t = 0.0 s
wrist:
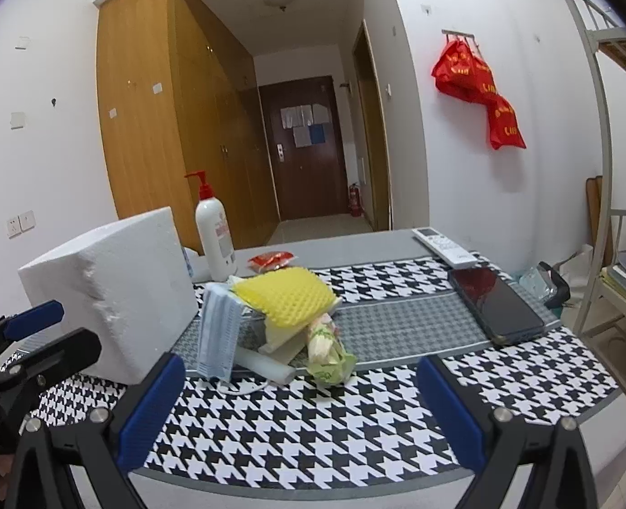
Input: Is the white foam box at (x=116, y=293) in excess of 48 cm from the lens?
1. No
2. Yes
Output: 1
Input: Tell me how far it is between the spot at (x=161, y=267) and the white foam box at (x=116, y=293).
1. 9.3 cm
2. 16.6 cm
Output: 1
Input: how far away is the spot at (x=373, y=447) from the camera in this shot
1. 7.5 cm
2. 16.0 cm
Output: 2
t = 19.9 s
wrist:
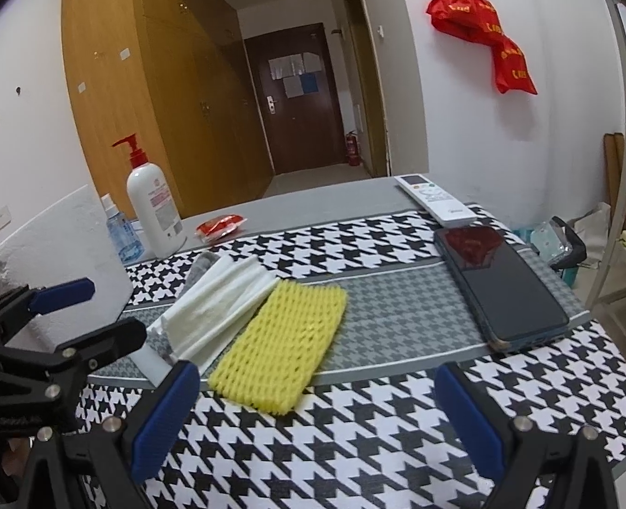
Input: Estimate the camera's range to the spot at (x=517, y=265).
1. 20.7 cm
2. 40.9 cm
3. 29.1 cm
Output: 1
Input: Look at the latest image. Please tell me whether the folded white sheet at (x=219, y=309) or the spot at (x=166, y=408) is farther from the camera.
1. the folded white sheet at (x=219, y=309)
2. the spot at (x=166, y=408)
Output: 1
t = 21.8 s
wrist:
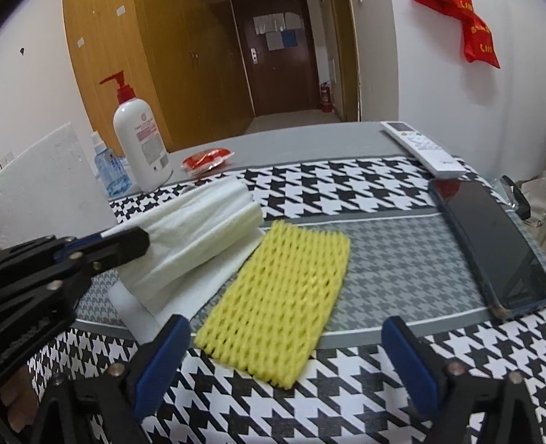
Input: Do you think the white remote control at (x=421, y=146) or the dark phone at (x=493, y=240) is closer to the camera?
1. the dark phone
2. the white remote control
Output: 1
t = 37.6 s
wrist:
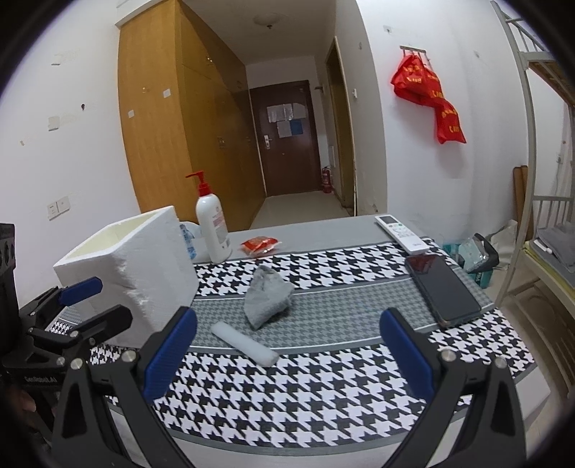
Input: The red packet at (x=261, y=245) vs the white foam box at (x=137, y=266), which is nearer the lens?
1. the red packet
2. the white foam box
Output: 2
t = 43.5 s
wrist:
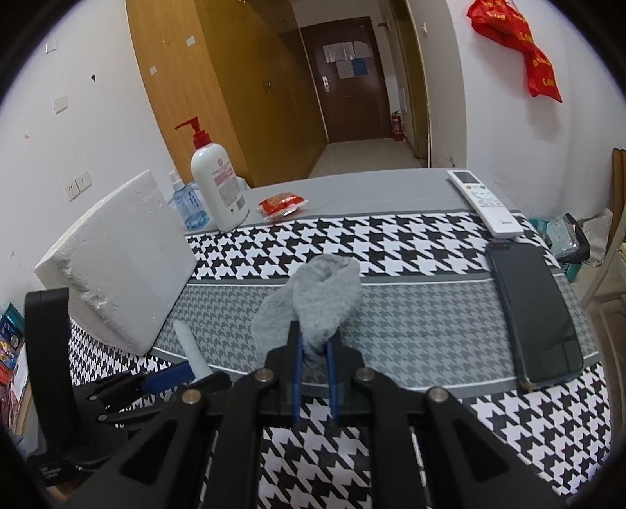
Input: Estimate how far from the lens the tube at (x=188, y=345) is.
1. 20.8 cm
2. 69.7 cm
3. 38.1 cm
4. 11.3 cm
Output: 1
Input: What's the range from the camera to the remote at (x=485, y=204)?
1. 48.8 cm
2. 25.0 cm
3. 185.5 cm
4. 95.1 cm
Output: 2
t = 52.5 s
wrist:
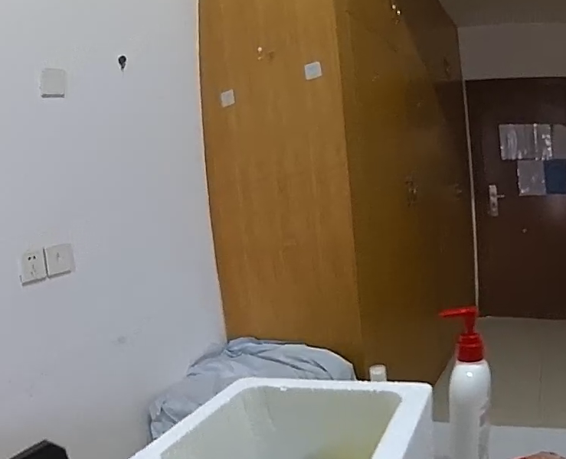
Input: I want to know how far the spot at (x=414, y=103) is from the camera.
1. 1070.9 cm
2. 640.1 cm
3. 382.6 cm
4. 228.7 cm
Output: 4
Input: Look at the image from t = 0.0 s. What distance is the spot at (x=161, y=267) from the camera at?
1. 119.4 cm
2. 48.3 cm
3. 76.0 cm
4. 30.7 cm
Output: 4
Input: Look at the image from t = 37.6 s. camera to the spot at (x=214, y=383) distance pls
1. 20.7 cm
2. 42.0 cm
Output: 1
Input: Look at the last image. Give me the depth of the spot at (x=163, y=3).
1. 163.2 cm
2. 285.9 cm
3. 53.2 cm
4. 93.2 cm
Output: 1
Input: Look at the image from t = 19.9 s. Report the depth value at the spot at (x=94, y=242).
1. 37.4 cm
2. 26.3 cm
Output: 2
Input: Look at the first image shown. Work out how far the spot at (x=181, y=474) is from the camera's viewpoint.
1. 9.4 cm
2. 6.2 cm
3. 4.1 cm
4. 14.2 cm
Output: 4
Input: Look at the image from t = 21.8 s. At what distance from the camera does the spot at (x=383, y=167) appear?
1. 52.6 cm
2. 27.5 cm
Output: 2
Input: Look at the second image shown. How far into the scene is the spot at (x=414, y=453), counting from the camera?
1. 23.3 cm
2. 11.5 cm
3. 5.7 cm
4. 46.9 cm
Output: 2
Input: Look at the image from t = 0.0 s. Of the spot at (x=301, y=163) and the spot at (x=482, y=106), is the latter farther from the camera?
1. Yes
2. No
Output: 2
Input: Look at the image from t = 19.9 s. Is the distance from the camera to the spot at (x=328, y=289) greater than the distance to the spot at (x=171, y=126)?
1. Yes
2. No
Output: 2
